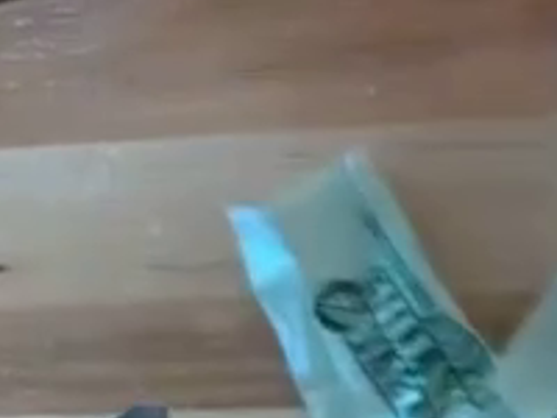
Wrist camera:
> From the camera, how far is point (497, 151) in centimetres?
13.8
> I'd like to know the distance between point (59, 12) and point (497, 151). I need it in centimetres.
7.0
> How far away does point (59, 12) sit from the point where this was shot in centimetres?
14.3
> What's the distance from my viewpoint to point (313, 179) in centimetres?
14.1
